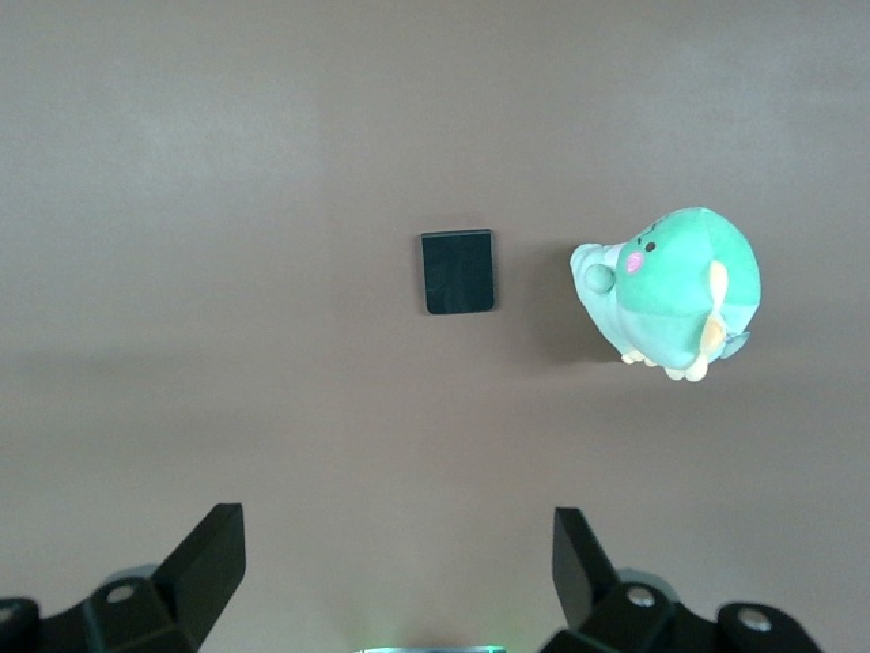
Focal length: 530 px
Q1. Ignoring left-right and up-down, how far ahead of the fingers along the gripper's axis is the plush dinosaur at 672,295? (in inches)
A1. 9 in

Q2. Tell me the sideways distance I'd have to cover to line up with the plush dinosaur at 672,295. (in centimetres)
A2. Right: 18 cm

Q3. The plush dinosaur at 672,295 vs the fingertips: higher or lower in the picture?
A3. Higher

